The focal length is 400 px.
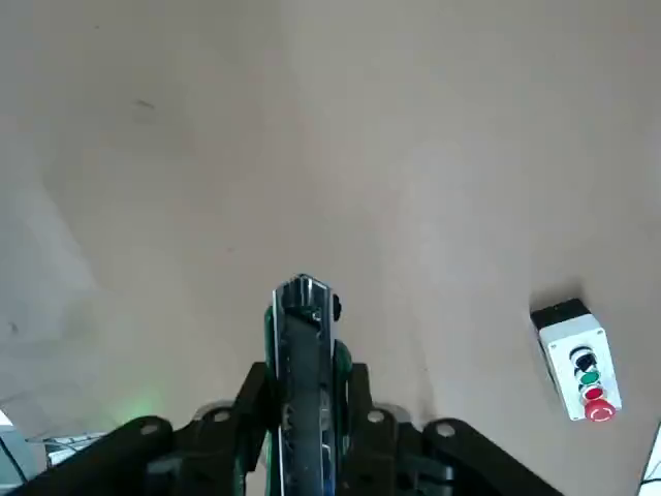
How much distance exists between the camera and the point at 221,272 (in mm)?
567

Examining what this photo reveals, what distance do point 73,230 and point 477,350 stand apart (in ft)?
2.002

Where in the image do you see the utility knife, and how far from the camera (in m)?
(303, 346), 0.139 m

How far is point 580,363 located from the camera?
529 millimetres

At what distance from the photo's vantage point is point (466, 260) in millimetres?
539

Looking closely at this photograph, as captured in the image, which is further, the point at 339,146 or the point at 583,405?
the point at 583,405

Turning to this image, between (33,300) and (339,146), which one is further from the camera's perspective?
(33,300)

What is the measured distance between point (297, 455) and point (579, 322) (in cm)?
51.9

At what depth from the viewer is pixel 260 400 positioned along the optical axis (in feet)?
0.422

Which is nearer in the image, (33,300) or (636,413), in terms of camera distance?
(33,300)

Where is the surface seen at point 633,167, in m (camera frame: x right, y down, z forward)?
(0.355, -0.101, 0.468)

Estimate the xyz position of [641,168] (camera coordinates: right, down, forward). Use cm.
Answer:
(36.5, -10.0, 46.8)

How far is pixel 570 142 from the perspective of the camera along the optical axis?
1.500ft

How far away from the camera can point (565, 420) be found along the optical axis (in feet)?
2.242

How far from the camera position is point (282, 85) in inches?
17.43

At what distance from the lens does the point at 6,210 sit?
0.535 m

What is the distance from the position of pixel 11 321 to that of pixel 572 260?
84.3 centimetres

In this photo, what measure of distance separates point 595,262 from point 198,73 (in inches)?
21.68
